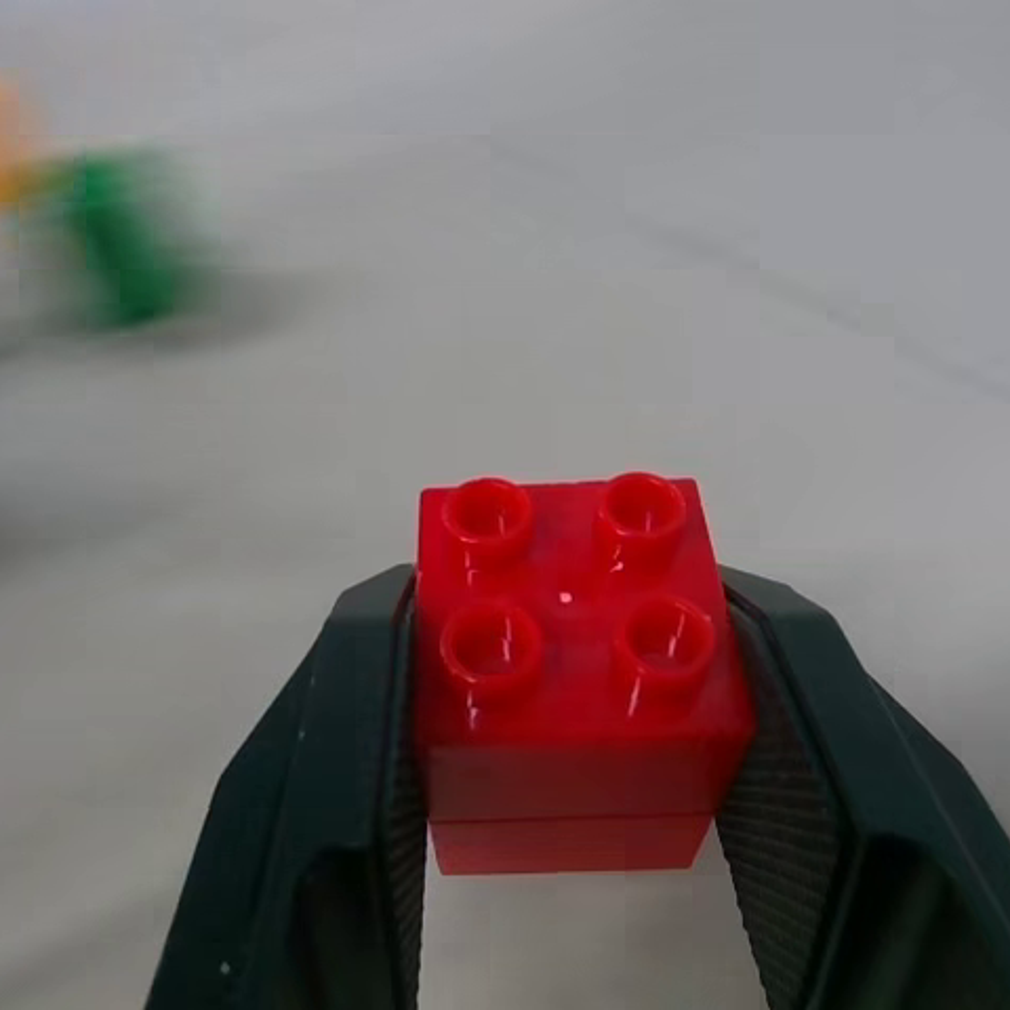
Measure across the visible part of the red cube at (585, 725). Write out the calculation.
Real span ≈ 4.2 cm
Edges: (579, 481), (589, 869)
Span in pixels = sqrt((589 - 579)^2 + (869 - 481)^2) = 388 px
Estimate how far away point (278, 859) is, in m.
0.058
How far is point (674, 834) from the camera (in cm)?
8.5
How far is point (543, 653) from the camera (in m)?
0.073
